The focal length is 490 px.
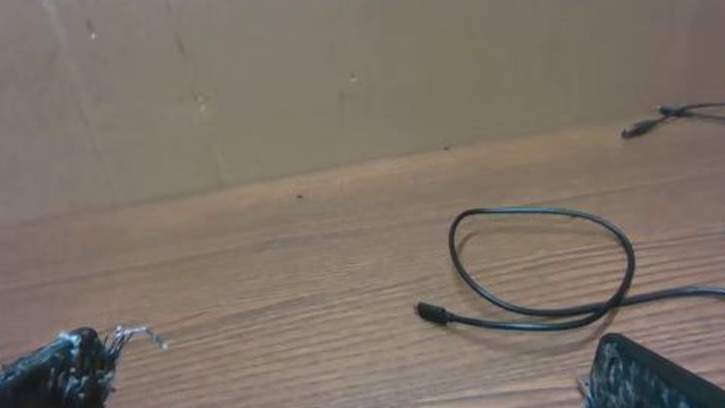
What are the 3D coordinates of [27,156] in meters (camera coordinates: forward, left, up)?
(0.622, 0.436, 0.062)

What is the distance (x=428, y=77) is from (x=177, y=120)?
31.9 cm

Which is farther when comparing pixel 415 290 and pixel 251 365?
pixel 415 290

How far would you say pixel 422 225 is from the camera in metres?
0.48

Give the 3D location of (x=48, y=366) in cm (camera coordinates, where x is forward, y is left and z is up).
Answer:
(7.7, 4.9, -2.5)

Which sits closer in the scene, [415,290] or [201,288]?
[415,290]

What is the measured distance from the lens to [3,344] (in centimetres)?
43.0

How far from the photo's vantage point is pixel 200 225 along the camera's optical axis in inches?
22.20

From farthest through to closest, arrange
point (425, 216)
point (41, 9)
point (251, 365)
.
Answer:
point (41, 9), point (425, 216), point (251, 365)

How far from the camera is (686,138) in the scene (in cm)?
54.0

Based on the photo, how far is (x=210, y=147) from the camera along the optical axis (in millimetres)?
624

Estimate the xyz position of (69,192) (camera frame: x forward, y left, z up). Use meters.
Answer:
(0.647, 0.394, 0.015)

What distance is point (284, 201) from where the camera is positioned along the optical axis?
1.903 feet

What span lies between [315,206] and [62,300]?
0.27 metres

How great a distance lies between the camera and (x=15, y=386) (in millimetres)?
71

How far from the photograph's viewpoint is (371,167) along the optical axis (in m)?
0.62

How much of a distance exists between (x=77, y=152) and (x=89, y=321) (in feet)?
0.93

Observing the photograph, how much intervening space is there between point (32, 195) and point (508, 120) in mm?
639

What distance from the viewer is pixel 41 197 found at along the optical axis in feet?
2.13

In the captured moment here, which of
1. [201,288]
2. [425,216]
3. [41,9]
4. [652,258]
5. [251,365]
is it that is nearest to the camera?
[251,365]

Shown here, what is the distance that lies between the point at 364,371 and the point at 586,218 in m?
0.25

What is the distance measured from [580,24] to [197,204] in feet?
1.69

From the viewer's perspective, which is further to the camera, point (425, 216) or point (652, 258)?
point (425, 216)
